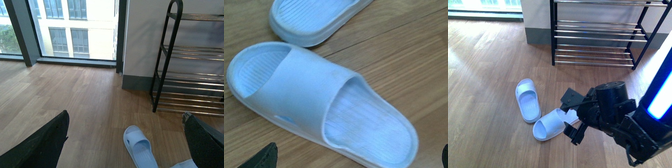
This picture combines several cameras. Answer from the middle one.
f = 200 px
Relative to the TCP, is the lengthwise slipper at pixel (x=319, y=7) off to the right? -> No
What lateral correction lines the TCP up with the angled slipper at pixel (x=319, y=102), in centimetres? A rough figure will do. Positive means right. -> -3
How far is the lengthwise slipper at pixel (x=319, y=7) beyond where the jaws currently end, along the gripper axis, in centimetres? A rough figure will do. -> 21
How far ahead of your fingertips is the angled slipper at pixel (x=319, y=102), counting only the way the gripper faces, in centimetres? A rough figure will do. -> 8
